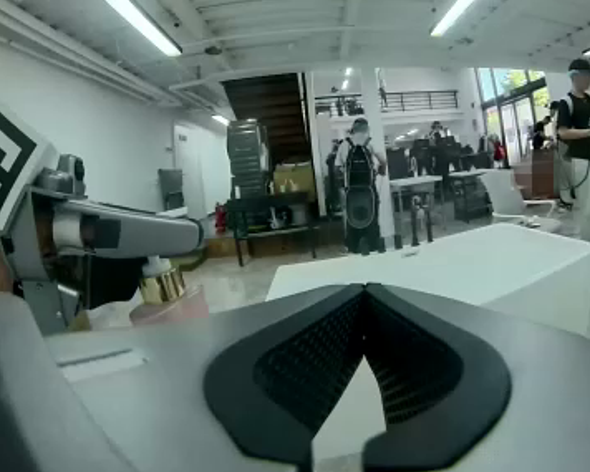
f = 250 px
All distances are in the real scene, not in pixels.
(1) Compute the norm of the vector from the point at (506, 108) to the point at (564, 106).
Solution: Around 3.47 meters, point to point.
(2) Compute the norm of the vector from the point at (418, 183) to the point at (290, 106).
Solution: Around 2.44 meters, point to point.
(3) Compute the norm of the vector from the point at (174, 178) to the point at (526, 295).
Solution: Around 4.85 meters, point to point.
